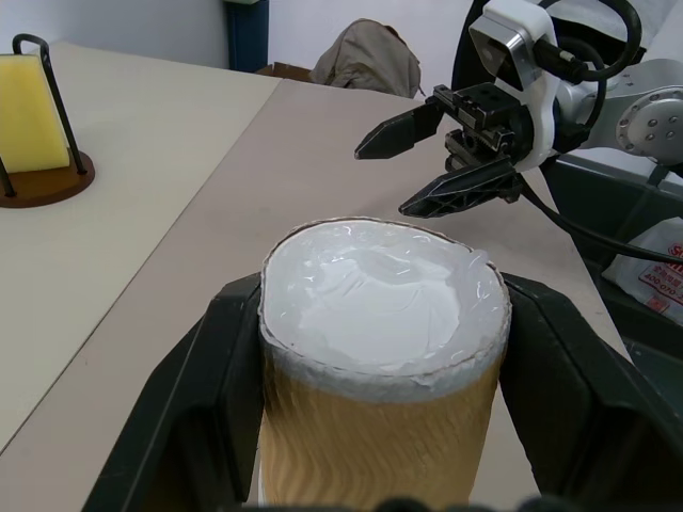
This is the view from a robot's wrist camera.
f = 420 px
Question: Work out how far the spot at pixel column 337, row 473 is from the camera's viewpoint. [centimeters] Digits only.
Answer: 7.7

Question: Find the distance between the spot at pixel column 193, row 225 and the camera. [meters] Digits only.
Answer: 0.371

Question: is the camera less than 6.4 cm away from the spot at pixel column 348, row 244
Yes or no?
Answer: No

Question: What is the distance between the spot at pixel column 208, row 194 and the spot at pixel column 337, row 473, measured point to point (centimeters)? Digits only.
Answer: 37.0

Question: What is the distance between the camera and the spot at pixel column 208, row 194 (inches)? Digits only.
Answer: 16.1

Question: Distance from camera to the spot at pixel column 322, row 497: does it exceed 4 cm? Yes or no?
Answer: Yes

